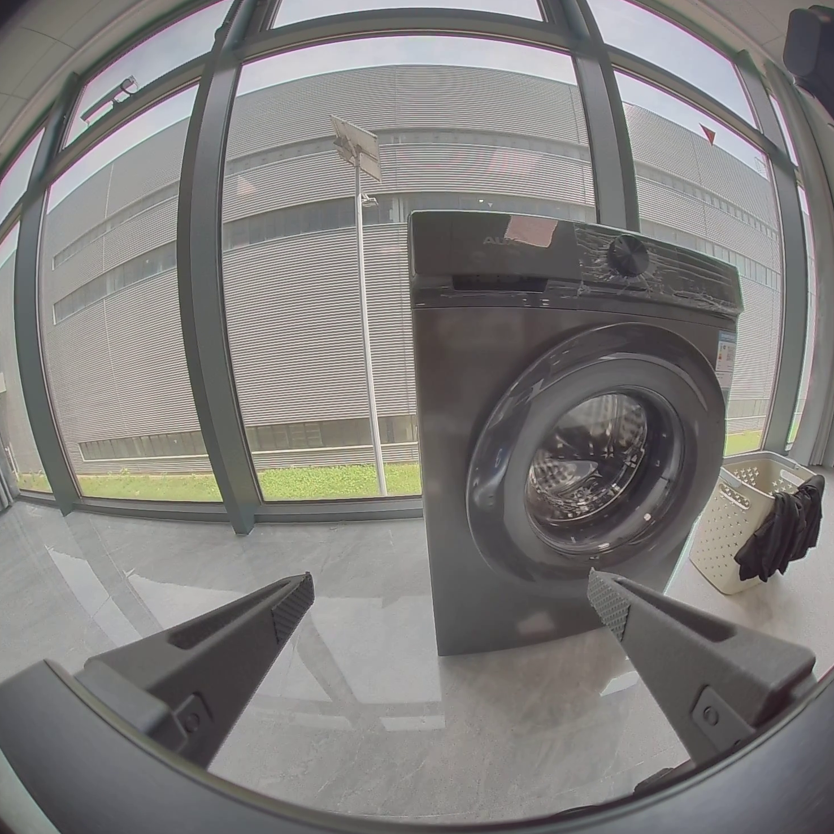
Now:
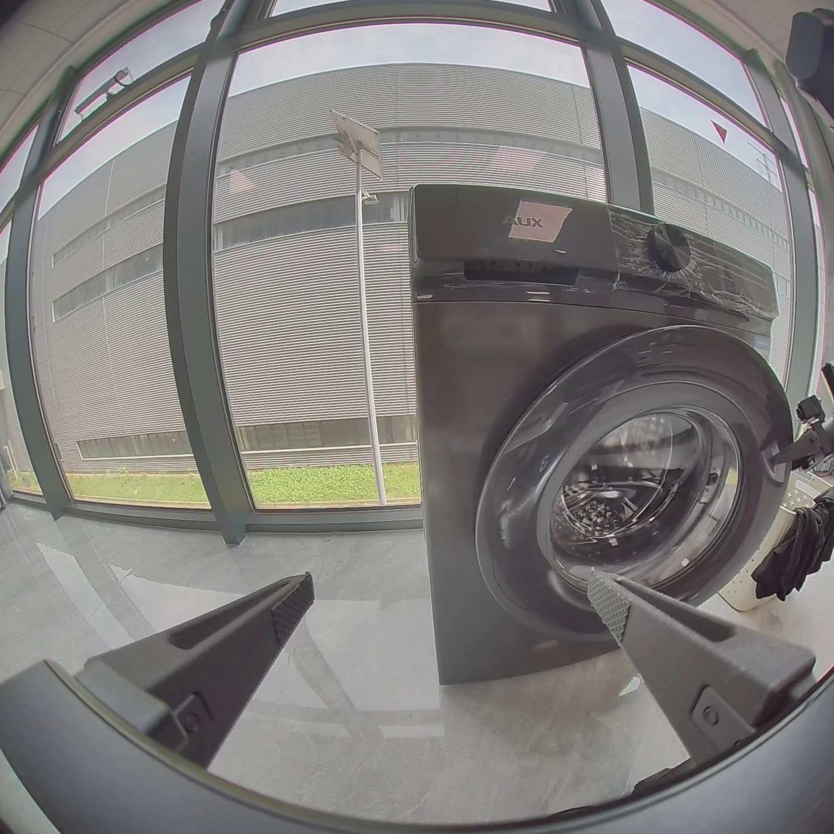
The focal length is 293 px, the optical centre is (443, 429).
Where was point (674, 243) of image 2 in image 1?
[634, 251]
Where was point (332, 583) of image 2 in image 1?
[337, 568]
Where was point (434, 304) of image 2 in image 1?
[430, 310]
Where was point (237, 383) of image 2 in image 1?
[244, 384]
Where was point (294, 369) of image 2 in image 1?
[300, 368]
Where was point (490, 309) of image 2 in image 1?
[474, 314]
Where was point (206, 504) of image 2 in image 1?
[216, 497]
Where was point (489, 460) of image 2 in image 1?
[476, 439]
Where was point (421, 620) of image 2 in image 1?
[421, 600]
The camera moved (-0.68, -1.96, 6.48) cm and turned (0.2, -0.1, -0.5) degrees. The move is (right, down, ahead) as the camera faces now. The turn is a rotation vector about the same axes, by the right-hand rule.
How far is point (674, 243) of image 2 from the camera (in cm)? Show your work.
Match in image 1: (634, 251)
Lens distortion: too large to triangulate
Depth ≈ 25.2 cm
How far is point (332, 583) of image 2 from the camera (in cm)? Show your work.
Match in image 1: (337, 568)
Lens distortion: too large to triangulate
Depth ≈ 79.5 cm
